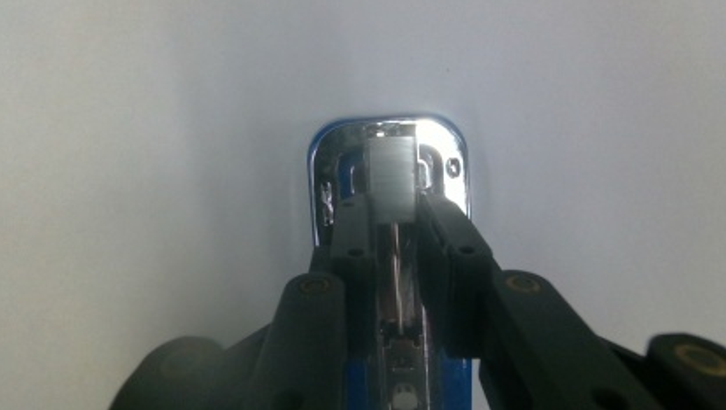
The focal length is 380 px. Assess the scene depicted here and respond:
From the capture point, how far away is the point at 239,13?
14.2cm

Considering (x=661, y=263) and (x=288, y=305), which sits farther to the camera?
(x=661, y=263)

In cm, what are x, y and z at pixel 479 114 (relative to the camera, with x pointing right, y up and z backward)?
(4.3, 3.3, -14.0)

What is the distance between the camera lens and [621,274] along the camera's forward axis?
0.142 metres

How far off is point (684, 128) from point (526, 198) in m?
0.061

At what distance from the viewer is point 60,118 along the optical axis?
147 millimetres

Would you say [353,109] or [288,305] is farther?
[353,109]

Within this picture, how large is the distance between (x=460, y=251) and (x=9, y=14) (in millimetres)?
189

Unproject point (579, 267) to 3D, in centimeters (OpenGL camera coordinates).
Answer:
(8.1, -2.3, -14.2)

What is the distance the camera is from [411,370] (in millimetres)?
95

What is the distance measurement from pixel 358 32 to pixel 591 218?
0.110 metres

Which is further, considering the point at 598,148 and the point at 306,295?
the point at 598,148

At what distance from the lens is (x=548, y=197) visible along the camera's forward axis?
141 millimetres

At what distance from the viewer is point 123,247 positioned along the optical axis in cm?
14.9

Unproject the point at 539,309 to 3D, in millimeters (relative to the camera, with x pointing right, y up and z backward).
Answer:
(29, -17, -63)

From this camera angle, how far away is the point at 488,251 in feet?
0.244

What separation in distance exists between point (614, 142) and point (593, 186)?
18 millimetres

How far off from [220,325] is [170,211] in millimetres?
48

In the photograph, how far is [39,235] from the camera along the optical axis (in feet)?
0.492

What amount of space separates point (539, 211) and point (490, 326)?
0.087 meters

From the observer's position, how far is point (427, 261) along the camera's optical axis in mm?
88
